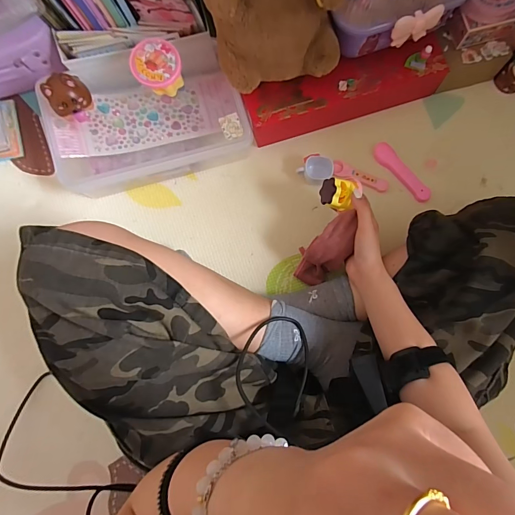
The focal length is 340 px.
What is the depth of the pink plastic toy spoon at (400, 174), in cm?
59.4
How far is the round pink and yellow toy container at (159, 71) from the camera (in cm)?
48.6
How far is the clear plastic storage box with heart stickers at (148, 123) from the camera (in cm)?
54.2
